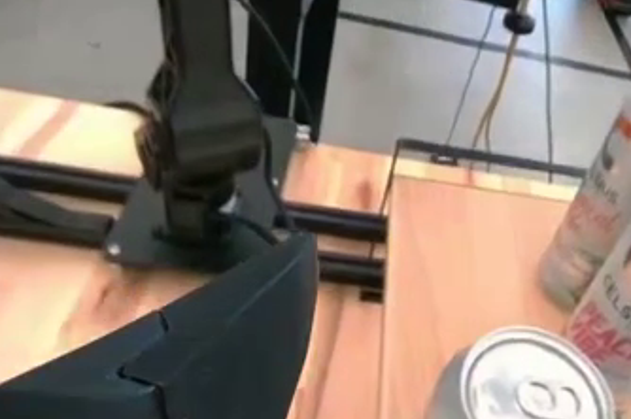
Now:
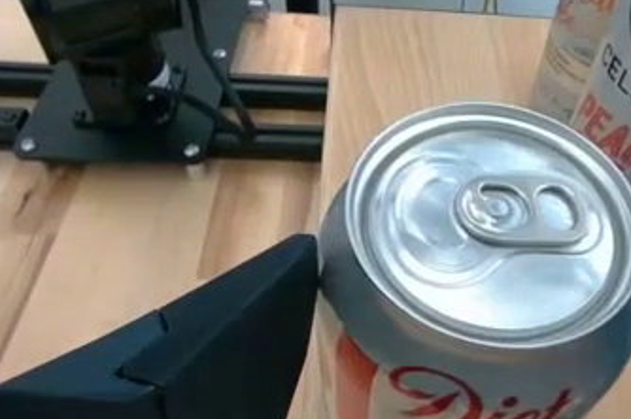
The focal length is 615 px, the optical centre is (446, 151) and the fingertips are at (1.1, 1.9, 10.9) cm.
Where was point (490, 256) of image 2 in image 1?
out of view
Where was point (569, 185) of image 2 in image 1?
[576, 387]
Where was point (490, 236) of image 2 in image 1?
[532, 412]
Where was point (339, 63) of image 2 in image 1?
[397, 235]
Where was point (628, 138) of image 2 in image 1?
[616, 337]
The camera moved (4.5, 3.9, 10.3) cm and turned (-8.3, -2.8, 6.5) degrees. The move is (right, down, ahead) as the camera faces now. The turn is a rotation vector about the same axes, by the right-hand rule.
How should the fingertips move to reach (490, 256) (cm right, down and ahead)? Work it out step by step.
Same point in image 1: out of view, so can't triangulate
Depth ≈ 10.5 cm
Right of the camera = (x - centre x) * depth / focal length = (490 - 446) * 10.5 / 615 = 0.8 cm
Down from the camera = (y - centre y) * depth / focal length = (256 - 151) * 10.5 / 615 = 1.8 cm
From the fingertips = (right, down, depth) - fingertips = (0.8, 1.8, 10.5) - (1.1, 1.9, 10.9) = (-0.3, -0.1, -0.4) cm
Is that point where the fingertips would close? yes
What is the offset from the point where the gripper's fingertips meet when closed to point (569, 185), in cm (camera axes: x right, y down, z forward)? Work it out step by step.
Same point in image 1: (576, 387)
Lens distortion: small
With the camera's turn undone = (576, 387) rotated by (8.3, 2.8, -6.5) degrees = (622, 275)
Parallax in y = 275 - 185 = 90 px
Pixels from centre = 275 - 151 = 124 px
Depth = (focal length * move down - pixels from centre * move ahead) / parallax = (615 * 3.9 - 124 * 10.3) / 90 = (2398.5 - 1277.2) / 90 = 1121.3 / 90 = 12.5 cm
Right of the camera = (x - centre x) * depth / focal length = (569 - 446) * 12.5 / 615 = 2.5 cm
Down from the camera = (y - centre y) * depth / focal length = (185 - 151) * 12.5 / 615 = 0.7 cm
From the fingertips = (right, down, depth) - fingertips = (2.5, 0.7, 12.5) - (1.1, 1.9, 10.9) = (1.4, -1.2, 1.6) cm
Is that point where the fingertips would close? no
